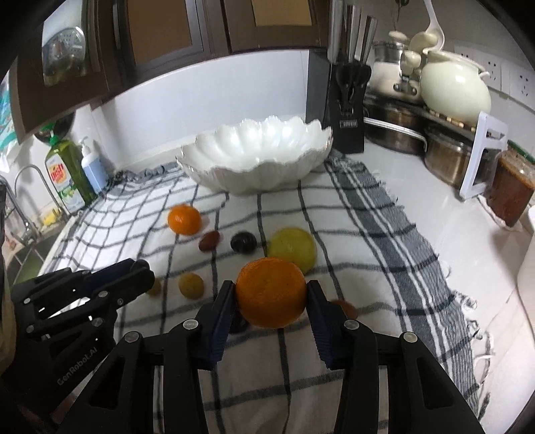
If the reddish fruit at 210,241 is struck on the side facing toward the knife block at 348,110, which way does it get knocked from the camera's view, right or left? left
With only rightward moves allowed in the camera's view, which of the reddish fruit at 210,241 or the green-yellow fruit at 294,249 should be moved to close the gap between them? the reddish fruit
If the dark fruit at 243,242 tows the knife block at 348,110 behind it, which way is the pair heading in the image, right or left? left
